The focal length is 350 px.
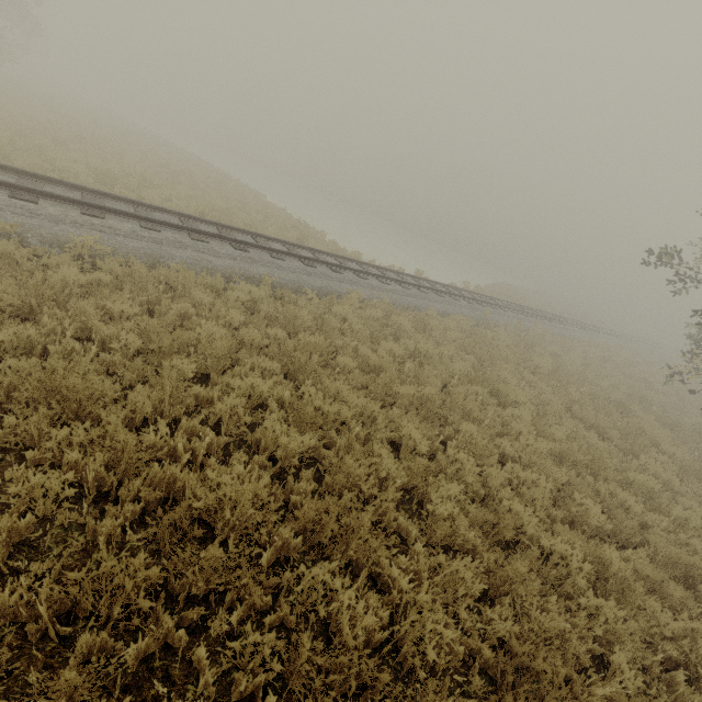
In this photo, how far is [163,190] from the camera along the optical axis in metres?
14.1

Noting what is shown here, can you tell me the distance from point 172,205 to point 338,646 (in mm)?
14434

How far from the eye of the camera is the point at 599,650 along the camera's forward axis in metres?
4.00

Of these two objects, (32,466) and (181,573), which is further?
(32,466)

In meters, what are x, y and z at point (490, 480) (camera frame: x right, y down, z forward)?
(2.33, 2.16, 5.84)

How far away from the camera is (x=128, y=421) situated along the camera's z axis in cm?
451

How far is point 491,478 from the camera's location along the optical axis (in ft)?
19.6

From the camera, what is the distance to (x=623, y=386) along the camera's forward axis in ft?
53.1

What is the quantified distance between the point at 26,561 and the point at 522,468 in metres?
7.38

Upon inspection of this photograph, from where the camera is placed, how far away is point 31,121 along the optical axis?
17.5m

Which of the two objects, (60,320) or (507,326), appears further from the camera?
(507,326)

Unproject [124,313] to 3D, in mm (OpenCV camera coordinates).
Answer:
(-3872, -647, 6000)

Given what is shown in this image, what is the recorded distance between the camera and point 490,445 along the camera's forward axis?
6961 millimetres

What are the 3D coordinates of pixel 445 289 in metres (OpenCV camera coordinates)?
(5.22, -3.41, 19.31)

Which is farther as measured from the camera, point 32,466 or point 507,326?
point 507,326

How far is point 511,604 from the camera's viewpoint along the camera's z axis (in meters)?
4.04

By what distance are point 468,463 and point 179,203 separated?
14.8m

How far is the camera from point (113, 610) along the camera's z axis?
8.91 ft

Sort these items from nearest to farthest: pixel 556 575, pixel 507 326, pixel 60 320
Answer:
pixel 556 575
pixel 60 320
pixel 507 326

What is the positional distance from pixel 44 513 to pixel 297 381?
160 inches

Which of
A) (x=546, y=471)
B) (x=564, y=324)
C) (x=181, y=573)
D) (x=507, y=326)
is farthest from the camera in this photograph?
(x=564, y=324)
